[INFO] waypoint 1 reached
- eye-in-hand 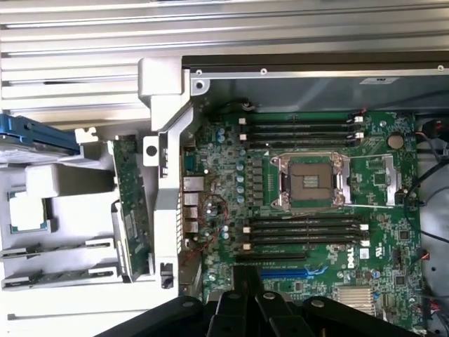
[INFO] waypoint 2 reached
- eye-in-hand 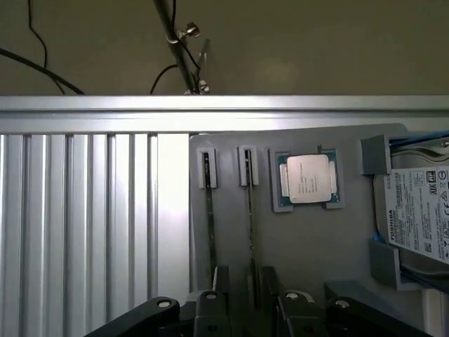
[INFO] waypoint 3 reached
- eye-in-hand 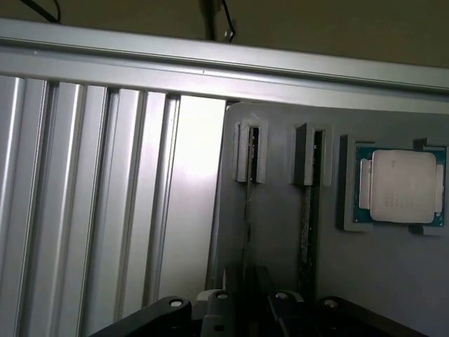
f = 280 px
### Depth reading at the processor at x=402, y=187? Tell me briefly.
Depth: 15.9 centimetres.

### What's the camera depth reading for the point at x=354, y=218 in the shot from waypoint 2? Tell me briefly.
25.6 centimetres or so.

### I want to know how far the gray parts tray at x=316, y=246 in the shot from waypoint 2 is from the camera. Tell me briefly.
Looks like 25.5 centimetres.

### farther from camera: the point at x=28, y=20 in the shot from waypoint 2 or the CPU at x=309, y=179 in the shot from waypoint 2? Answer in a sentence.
It would be the point at x=28, y=20 in the shot from waypoint 2.

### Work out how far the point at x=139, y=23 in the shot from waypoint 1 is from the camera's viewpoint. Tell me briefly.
38.6 centimetres, roughly.

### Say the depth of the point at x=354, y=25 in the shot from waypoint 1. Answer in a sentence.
It's about 38.0 centimetres away.

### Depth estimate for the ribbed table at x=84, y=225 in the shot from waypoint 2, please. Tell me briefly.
Close to 26.1 centimetres.

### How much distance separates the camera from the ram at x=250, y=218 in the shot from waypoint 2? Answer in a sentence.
It's roughly 25.2 centimetres from the lens.

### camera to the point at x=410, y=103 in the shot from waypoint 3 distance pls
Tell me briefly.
Maybe 18.0 centimetres.

